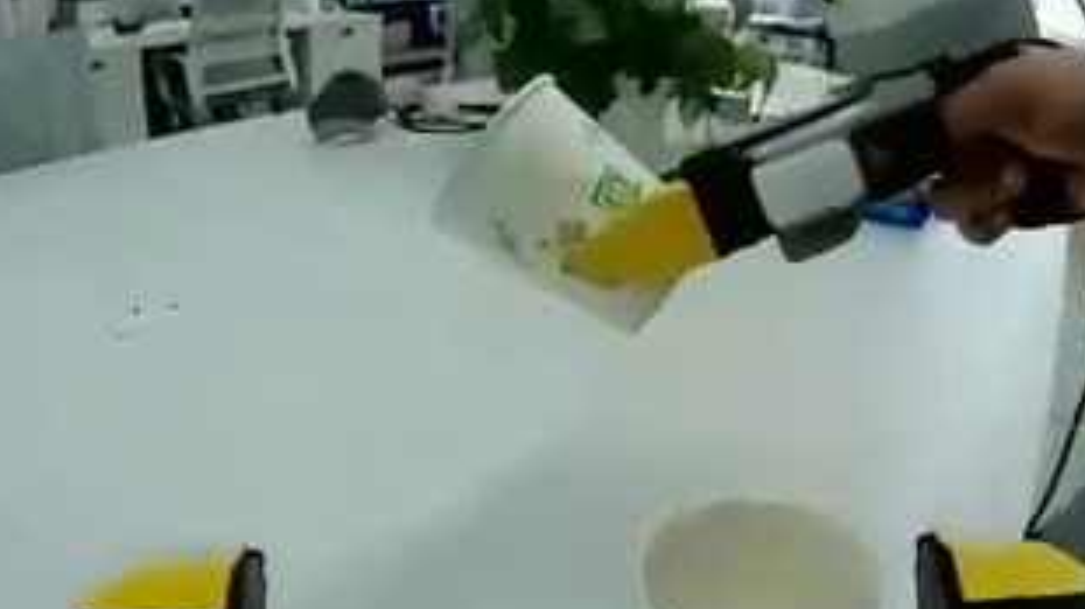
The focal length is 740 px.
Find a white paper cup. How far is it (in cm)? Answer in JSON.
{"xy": [544, 180], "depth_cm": 24.8}
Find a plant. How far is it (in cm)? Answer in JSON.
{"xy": [614, 22], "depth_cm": 82.9}
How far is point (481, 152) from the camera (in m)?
0.247
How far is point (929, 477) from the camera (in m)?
0.390
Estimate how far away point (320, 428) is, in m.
0.415
